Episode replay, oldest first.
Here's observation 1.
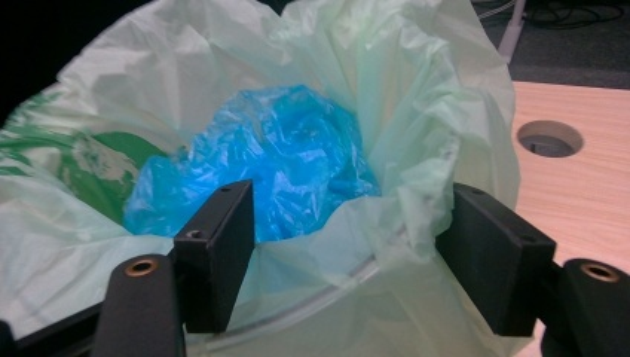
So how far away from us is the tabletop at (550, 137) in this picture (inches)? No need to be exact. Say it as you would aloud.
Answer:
Eleven inches
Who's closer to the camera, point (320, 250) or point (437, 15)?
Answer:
Point (320, 250)
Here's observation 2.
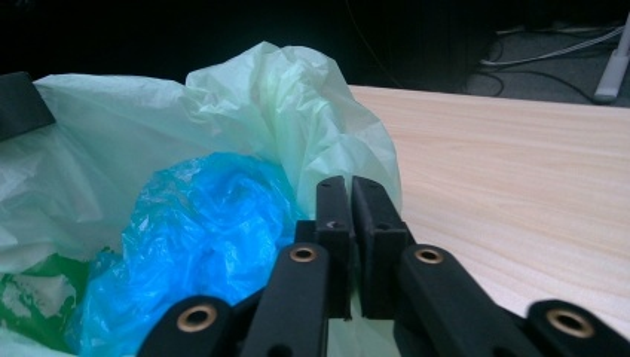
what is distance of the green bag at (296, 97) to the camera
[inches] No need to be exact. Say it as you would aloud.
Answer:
Seven inches
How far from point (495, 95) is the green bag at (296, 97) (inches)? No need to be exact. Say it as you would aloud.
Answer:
Sixty-four inches
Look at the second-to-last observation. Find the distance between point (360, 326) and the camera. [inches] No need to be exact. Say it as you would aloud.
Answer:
Three inches
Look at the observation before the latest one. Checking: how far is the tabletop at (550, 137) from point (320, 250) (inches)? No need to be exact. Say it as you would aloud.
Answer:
Twelve inches
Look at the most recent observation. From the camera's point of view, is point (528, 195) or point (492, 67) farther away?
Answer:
Point (492, 67)
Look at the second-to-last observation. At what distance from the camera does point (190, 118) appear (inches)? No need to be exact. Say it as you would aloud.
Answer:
Eight inches
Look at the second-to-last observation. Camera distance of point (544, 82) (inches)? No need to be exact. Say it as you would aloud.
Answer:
Fifty-three inches
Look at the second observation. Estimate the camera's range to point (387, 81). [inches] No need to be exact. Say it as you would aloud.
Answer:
Sixty-two inches
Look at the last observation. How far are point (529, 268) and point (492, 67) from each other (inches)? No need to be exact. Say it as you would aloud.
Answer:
Seventy-one inches
